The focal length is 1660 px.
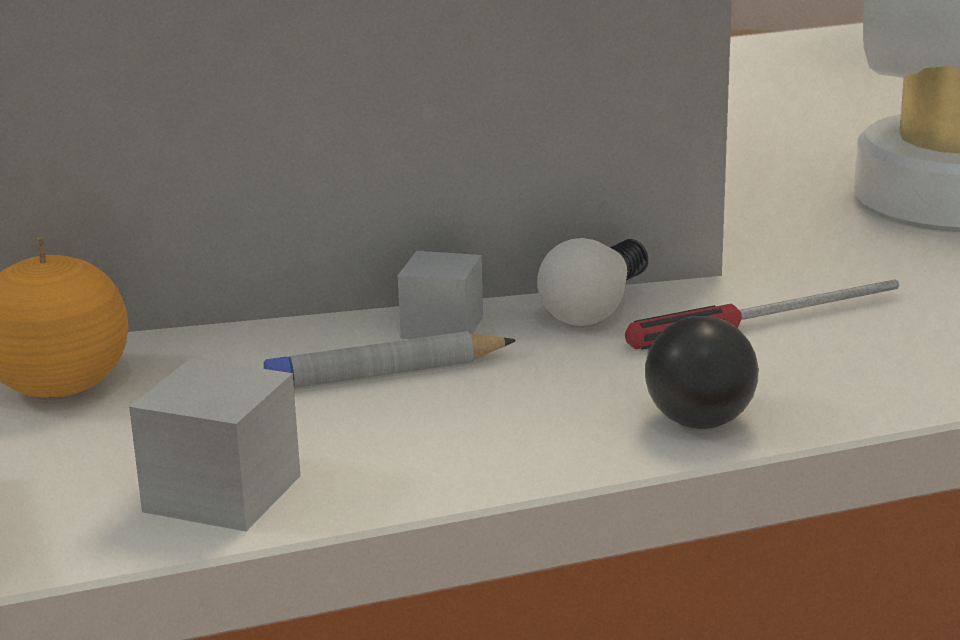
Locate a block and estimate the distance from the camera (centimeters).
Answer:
(216, 443), 56.0 centimeters

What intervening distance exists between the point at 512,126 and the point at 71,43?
0.622 feet

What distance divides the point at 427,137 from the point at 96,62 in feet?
0.469

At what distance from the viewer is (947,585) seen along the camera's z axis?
206.5cm

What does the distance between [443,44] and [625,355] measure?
0.503 feet

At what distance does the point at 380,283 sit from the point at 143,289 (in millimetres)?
104

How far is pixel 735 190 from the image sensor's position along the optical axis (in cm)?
88.3

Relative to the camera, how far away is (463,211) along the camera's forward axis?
0.737m

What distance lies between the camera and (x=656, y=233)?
75.8cm

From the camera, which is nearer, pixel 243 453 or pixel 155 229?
pixel 243 453

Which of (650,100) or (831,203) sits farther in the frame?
(831,203)

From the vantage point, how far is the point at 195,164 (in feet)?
2.317

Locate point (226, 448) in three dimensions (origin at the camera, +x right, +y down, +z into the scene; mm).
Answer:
(-86, 43, 559)

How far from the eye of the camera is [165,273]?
28.45 inches

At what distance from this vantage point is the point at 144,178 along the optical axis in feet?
2.311

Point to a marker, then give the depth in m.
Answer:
(386, 358), 0.675 m

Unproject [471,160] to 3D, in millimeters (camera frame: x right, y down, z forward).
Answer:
(-4, -70, 728)

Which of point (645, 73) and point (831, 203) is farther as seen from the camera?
point (831, 203)

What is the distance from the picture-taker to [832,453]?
0.616 metres
